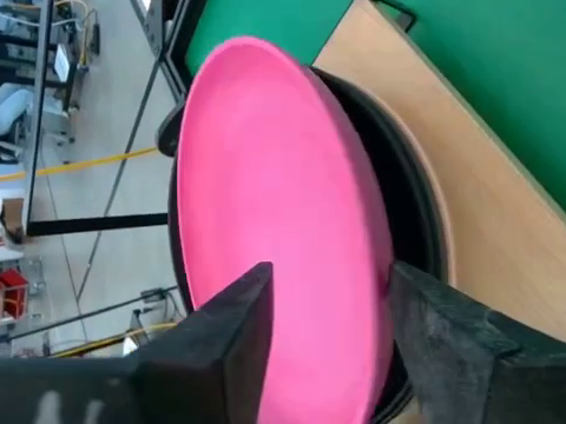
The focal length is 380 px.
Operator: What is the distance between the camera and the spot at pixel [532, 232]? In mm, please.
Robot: roughly 142 millimeters
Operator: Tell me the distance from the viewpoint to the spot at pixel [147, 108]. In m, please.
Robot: roughly 2.599 meters
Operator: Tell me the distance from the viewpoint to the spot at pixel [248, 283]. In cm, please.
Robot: roughly 8.9 centimeters
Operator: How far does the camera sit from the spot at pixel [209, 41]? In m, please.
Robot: roughly 0.372 meters
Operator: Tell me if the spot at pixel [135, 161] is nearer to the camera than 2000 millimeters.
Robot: no
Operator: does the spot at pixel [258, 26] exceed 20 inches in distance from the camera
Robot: no
